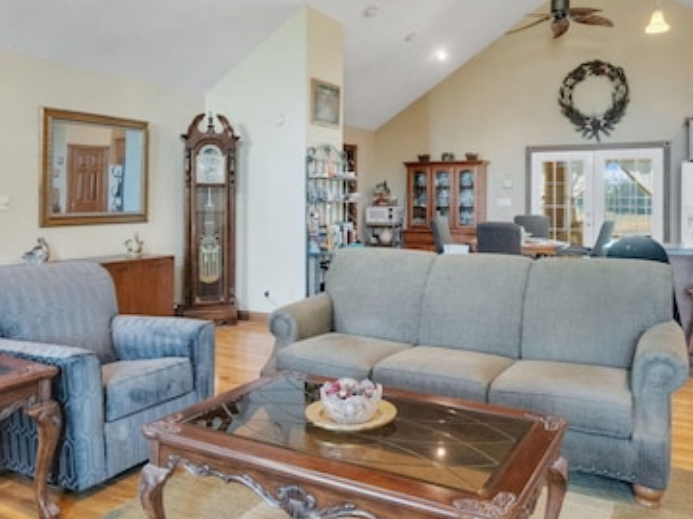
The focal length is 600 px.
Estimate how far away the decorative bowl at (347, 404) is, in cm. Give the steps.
Edges: (320, 401), (381, 401)
Physical size ≈ 20.4 cm
Apparent size = 381 − 320 = 61 px
Distance from the camera = focal length × physical size ÷ apparent size = 600 × 20.4 ÷ 61 = 200.7 cm
